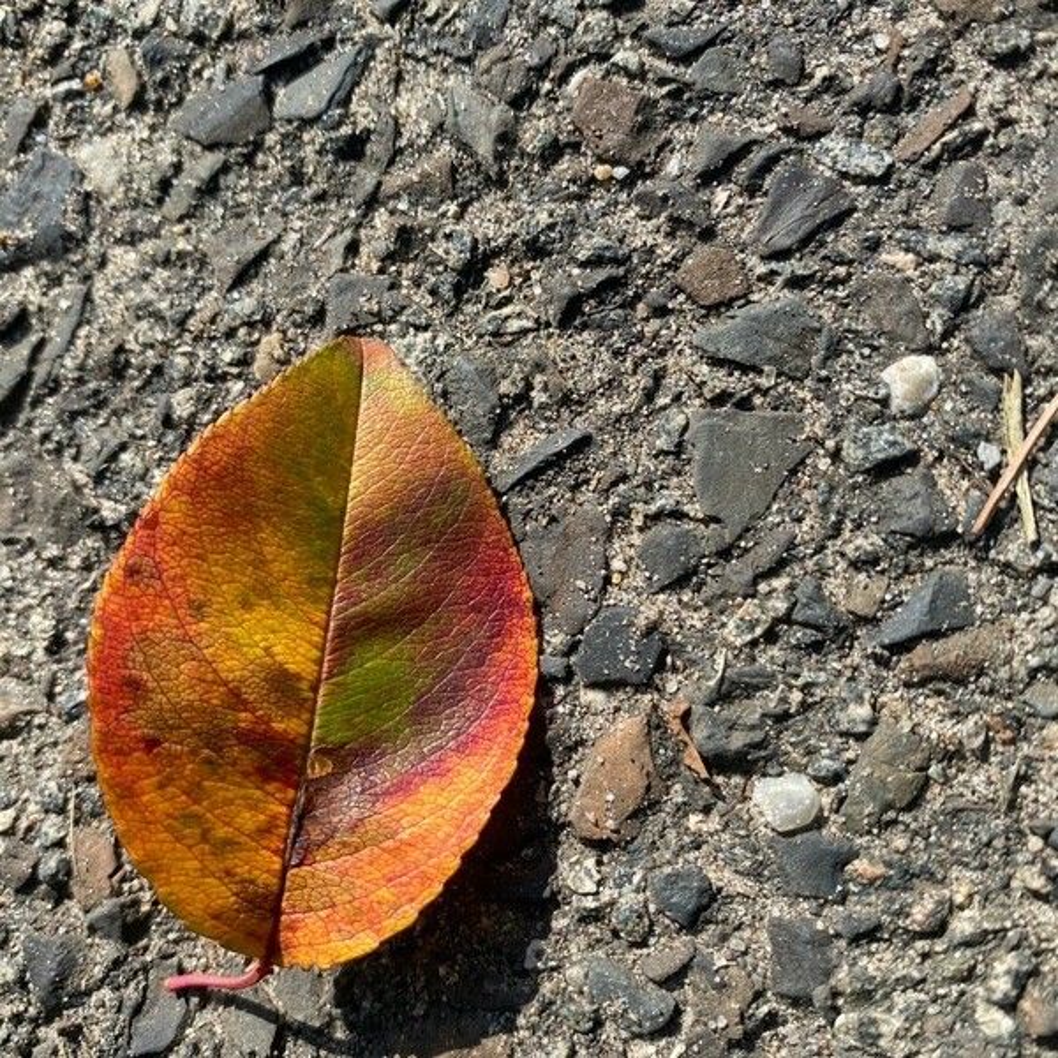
How far from the white pebble at (787, 803) is the fallen leaf at (311, 667), in cm? Answer: Close to 4.8 cm.
Give the depth of pixel (152, 20) relative to the camera. [cm] Answer: That's 23.0 cm.
How far is the white pebble at (787, 803) from where the picture was taken, in cm? Answer: Estimated at 21.2 cm.
How far are the brown pebble at (614, 782) and the dark gray stone at (769, 337) from each other, in cm? Answer: 4.7 cm
Q: distance between pixel (152, 20) and pixel (991, 307), in cm? Answer: Around 9.3 cm.
Distance of the fallen leaf at (311, 667) from the lens, in cm? Answer: The depth is 20.6 cm.
